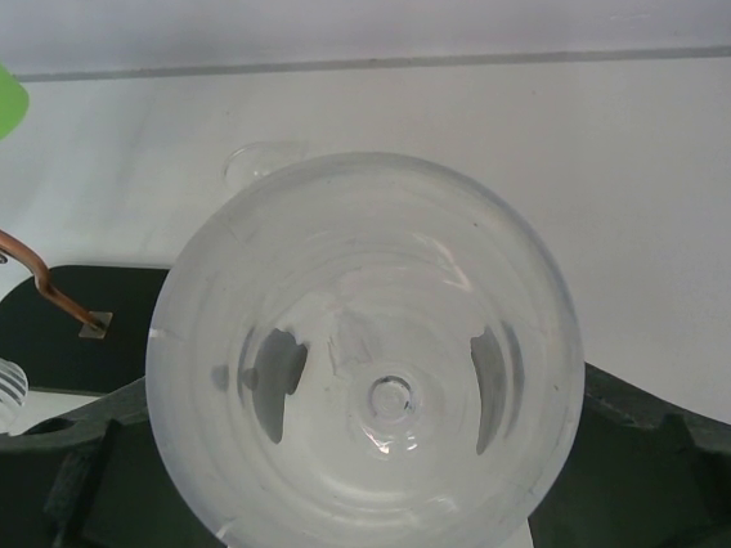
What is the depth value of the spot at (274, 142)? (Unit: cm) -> 57.5 cm
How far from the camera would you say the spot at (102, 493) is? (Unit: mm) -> 64 mm
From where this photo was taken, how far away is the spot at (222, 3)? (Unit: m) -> 0.596 m
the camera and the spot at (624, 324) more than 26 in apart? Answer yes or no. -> no
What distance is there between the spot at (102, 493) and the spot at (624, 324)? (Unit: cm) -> 42.7 cm
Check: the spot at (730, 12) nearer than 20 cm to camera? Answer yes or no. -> no
